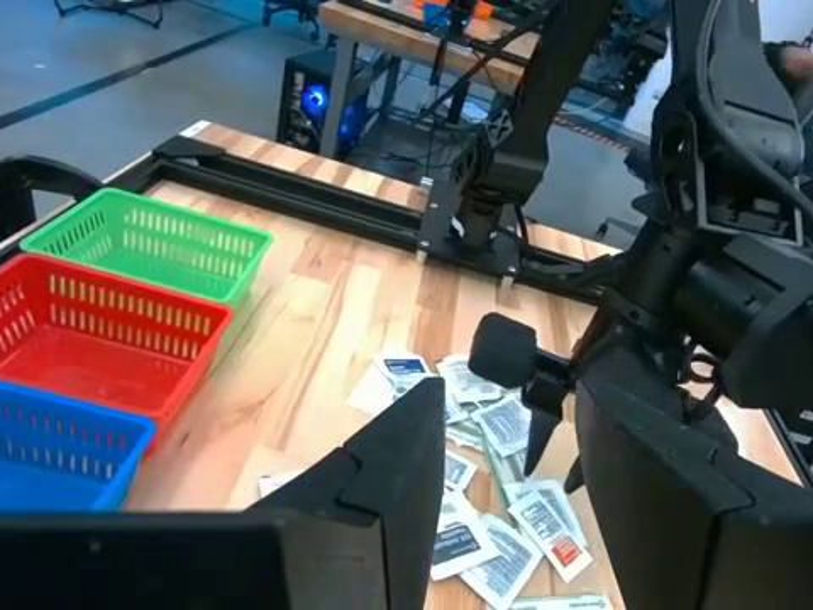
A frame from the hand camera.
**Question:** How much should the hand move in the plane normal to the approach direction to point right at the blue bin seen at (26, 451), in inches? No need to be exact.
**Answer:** left by 11 inches and down by 5 inches

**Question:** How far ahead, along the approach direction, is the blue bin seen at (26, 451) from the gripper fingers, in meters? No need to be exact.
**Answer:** about 0.17 meters

